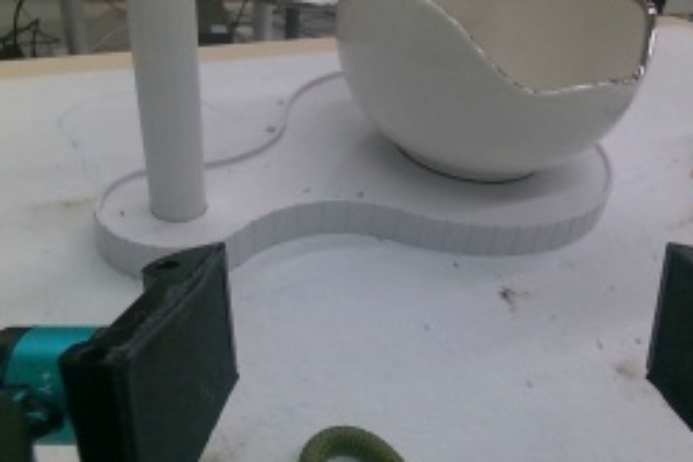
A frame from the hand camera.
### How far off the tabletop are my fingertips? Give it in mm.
72 mm

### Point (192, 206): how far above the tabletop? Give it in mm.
18 mm

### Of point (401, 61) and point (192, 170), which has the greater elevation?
point (401, 61)

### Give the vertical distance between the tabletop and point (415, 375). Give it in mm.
0 mm

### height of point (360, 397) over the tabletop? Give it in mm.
0 mm

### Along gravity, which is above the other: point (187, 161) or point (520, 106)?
point (520, 106)

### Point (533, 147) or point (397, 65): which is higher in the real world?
point (397, 65)

